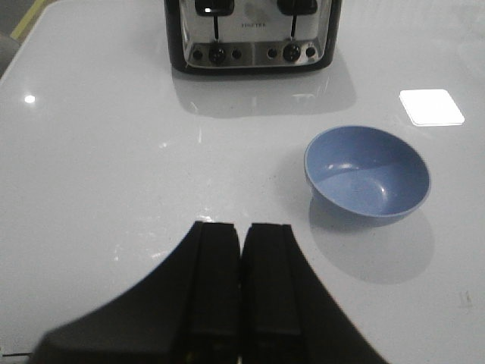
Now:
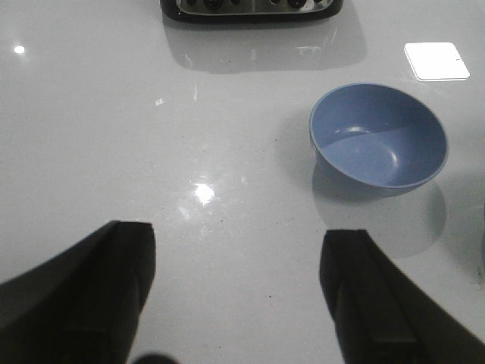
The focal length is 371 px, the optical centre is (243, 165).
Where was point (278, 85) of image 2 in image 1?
[276, 128]
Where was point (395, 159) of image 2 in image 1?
[384, 192]
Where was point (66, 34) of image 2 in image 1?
[84, 85]
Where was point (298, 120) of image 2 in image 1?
[295, 159]
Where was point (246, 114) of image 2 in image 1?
[247, 154]
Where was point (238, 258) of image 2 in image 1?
hidden
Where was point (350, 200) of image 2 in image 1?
[344, 231]
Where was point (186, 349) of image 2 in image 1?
out of view
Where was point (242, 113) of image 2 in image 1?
[243, 153]
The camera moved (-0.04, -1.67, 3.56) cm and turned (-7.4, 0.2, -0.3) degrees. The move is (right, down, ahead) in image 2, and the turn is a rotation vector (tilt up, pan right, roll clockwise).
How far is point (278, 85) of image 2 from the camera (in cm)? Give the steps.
Same point in image 1: (276, 128)
Lens distortion: small
Corrected for the turn = (276, 128) rotated by (7.4, -0.2, 0.3) degrees = (276, 79)
Shift in y = 79 − 85 = -6 px, too small to triangulate
Depth ≈ 48.8 cm
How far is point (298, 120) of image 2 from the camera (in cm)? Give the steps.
Same point in image 1: (295, 159)
Lens distortion: small
Corrected for the turn = (295, 159) rotated by (7.4, -0.2, 0.3) degrees = (294, 111)
Shift in y = 111 − 120 = -9 px, too small to triangulate
Depth ≈ 45.5 cm
